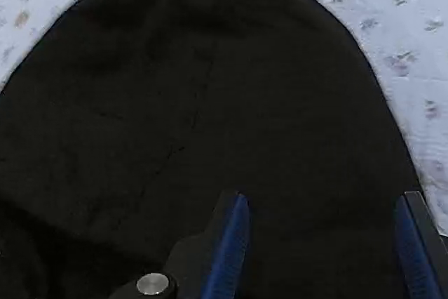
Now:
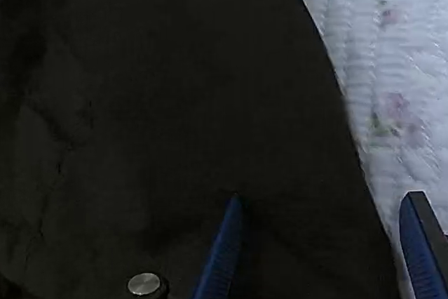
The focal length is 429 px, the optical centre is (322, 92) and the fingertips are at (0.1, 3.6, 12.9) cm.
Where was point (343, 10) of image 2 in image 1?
[403, 102]
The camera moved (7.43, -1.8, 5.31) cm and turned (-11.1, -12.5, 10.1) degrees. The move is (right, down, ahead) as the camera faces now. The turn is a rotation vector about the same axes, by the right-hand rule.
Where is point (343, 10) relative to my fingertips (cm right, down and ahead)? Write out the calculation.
Match in image 1: (403, 102)
Lens distortion: small
Without the rotation = (403, 102) rotated by (11.1, 12.5, -10.1) degrees = (501, -9)
Parallax in x = 501 - 343 = 158 px
Pixels from centre = 501 - 322 = 179 px
Depth = (focal length * move right - pixels from centre * move ahead) / parallax = (429 * 7.43 - 179 * 5.31) / 158 = (3187.47 - 950.49) / 158 = 2236.98 / 158 = 14.2 cm
Right of the camera = (x - centre x) * depth / focal length = (343 - 322) * 14.2 / 429 = 0.7 cm
Down from the camera = (y - centre y) * depth / focal length = (10 - 92) * 14.2 / 429 = -2.7 cm
From the fingertips = (right, down, depth) - fingertips = (0.7, -2.7, 14.2) - (0.1, 3.6, 12.9) = (0.6, -6.3, 1.3) cm
Is that point where the fingertips would close? no
